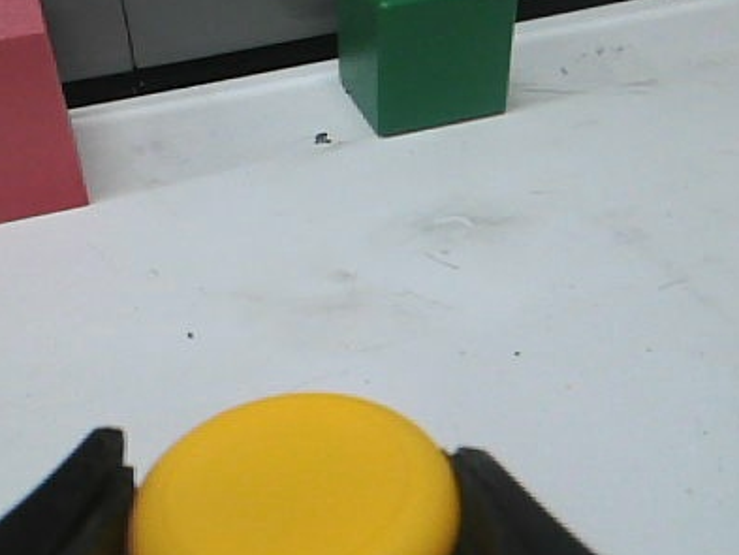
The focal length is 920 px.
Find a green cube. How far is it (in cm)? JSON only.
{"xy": [429, 2], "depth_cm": 29.8}
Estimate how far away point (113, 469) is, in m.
0.11
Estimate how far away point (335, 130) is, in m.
0.33
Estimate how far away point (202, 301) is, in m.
0.26
